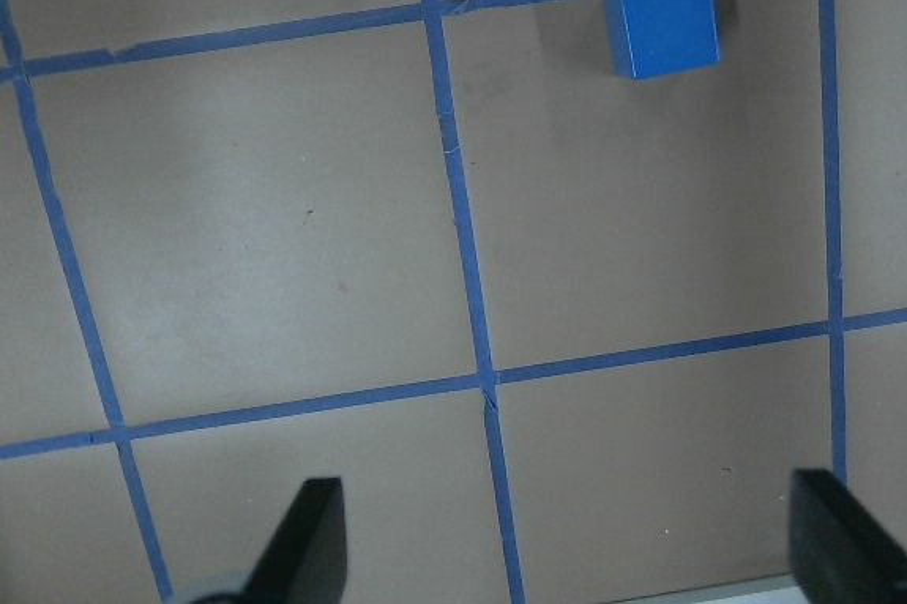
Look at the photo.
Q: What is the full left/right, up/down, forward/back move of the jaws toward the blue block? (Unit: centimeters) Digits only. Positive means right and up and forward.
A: (+6.8, +14.5, +25.6)
